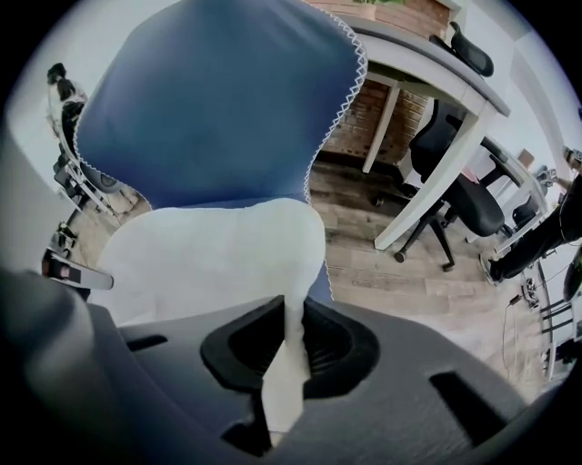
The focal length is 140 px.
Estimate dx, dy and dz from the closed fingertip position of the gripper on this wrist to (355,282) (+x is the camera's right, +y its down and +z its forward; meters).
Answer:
(0.282, 0.192, 0.457)

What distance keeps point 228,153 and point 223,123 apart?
0.04m

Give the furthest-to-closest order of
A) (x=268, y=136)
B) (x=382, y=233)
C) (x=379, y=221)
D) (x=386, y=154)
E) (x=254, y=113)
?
(x=386, y=154) > (x=379, y=221) > (x=382, y=233) > (x=268, y=136) > (x=254, y=113)

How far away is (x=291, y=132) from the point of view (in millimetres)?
168

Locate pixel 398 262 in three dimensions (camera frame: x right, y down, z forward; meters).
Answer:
(0.550, 0.181, 0.606)

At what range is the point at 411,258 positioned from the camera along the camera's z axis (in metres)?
0.62

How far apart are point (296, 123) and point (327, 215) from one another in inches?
25.61

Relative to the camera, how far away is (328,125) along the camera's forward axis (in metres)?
0.15

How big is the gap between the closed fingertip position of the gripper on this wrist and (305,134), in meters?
0.20

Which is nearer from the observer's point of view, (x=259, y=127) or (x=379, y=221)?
(x=259, y=127)

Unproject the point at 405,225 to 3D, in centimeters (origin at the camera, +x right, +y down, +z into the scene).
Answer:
(44.8, -1.2, 46.3)

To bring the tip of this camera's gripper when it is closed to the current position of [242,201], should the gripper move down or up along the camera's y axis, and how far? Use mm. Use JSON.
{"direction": "up", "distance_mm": 106}

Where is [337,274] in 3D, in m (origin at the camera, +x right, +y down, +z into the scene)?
(0.198, 0.210, 0.587)

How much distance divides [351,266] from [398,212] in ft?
1.83

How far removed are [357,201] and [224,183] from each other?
831 mm

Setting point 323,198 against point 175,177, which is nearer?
point 175,177

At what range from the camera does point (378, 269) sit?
1.945 ft

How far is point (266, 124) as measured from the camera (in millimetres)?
160

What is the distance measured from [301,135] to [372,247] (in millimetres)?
672

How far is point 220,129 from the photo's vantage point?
0.520 ft

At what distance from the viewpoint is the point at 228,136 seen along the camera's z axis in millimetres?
168

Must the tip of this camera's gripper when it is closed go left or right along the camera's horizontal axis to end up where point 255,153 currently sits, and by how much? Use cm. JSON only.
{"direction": "left", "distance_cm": 5.4}

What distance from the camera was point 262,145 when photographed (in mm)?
183

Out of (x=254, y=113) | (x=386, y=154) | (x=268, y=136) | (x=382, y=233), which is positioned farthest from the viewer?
(x=386, y=154)

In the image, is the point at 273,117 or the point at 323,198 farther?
the point at 323,198

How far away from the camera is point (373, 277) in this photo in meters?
0.57

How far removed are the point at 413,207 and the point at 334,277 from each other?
42.9cm
